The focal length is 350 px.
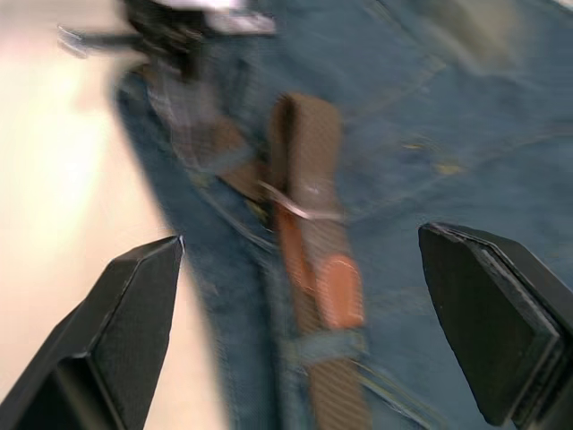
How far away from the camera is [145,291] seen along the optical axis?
7.6 cm

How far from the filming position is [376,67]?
0.28 meters

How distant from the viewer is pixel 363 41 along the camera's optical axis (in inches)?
11.27

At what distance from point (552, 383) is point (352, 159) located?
190mm

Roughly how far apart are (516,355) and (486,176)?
224 mm

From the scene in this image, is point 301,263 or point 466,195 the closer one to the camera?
point 301,263

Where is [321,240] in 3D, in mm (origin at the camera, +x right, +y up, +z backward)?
(19, -15, -193)

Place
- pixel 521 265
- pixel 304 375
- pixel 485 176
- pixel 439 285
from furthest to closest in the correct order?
pixel 485 176 → pixel 304 375 → pixel 439 285 → pixel 521 265

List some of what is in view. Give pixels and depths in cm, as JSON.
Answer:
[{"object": "belt", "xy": [309, 179], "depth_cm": 20.2}]

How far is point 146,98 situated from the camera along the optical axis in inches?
9.20

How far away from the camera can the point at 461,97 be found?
0.910 feet

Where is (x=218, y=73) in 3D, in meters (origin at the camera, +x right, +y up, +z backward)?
(-0.047, 0.095, -0.241)

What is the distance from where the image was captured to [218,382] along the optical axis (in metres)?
0.18

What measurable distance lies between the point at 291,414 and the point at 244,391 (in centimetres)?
2.6

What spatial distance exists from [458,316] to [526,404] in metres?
0.02

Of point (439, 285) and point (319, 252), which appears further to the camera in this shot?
point (319, 252)

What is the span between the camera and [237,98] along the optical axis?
239 millimetres

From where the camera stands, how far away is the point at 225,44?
0.25 meters
